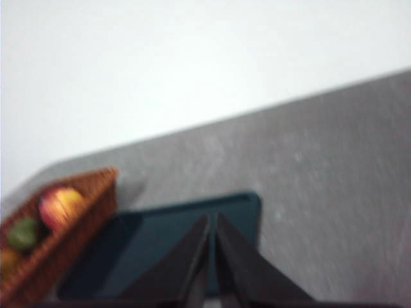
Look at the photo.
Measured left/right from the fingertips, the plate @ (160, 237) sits 71mm to the left.
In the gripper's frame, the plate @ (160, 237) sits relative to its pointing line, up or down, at 187mm down.
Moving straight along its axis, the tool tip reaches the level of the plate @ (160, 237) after 233mm.
